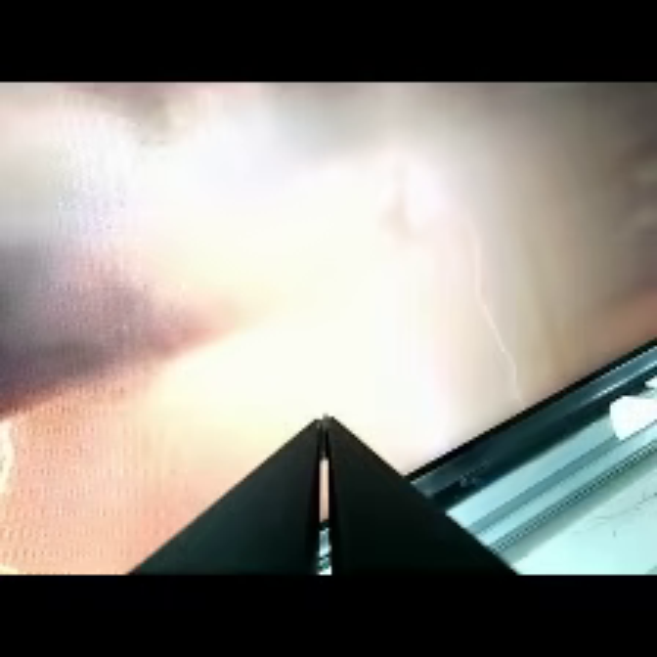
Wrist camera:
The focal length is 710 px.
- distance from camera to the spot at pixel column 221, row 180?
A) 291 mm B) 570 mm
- A) 291 mm
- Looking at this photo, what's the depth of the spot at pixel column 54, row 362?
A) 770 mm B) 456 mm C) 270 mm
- C) 270 mm
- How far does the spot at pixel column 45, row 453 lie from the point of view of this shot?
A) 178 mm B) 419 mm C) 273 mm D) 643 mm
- C) 273 mm
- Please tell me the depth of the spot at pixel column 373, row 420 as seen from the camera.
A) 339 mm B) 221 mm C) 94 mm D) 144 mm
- A) 339 mm
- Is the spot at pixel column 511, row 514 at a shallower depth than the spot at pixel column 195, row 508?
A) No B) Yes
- A) No
